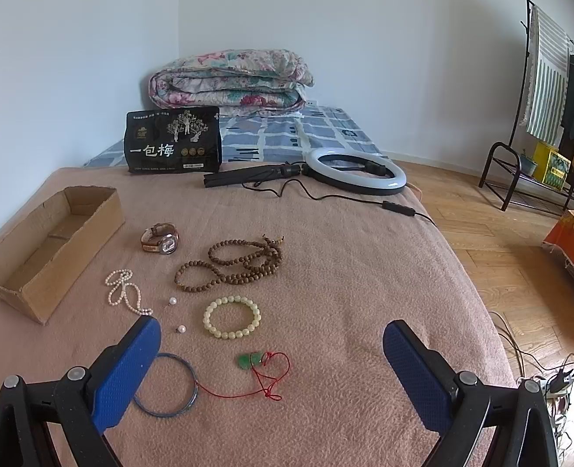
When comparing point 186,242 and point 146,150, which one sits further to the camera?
point 146,150

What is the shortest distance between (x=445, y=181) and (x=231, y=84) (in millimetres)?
1448

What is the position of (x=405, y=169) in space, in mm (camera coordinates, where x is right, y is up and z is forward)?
(785, 420, 1625)

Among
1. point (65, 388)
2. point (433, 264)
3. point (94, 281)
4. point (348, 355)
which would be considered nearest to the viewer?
point (65, 388)

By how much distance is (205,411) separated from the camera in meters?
0.196

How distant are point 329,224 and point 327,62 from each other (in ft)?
4.551

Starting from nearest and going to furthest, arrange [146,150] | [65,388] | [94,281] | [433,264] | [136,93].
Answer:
[65,388], [94,281], [433,264], [146,150], [136,93]

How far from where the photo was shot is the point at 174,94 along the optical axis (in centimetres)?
103.6

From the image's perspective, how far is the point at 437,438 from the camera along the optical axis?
0.175m

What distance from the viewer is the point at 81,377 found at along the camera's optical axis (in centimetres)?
5.6

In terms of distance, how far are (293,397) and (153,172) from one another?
57.2cm

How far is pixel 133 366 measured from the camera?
0.246ft

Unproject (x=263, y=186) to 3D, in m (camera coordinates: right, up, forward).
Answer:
(-0.049, 0.097, 0.550)

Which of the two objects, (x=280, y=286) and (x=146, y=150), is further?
(x=146, y=150)

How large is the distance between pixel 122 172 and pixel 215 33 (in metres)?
1.239

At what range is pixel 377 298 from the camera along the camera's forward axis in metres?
0.322

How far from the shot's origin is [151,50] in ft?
3.244

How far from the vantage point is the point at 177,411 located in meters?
0.191

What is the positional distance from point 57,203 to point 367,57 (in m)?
1.696

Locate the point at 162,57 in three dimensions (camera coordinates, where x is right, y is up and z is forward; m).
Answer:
(-0.657, 0.966, 1.121)

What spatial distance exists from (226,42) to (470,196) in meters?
1.781

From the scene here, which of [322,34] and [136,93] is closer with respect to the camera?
[136,93]

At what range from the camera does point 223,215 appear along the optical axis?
0.453 m
